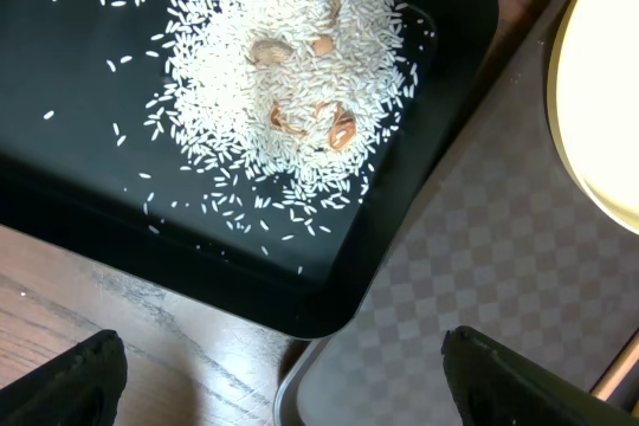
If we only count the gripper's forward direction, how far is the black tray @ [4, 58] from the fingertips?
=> Depth-wise, along the approach, the black tray @ [4, 58] lies in front of the fingers by 140 mm.
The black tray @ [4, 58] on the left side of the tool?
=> Yes
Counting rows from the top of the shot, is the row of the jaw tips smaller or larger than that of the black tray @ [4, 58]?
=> The row number is larger for the jaw tips.
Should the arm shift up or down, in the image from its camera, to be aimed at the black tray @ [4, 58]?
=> Judging by the wrist camera, the tool tip reaches alignment with the black tray @ [4, 58] by moving up.
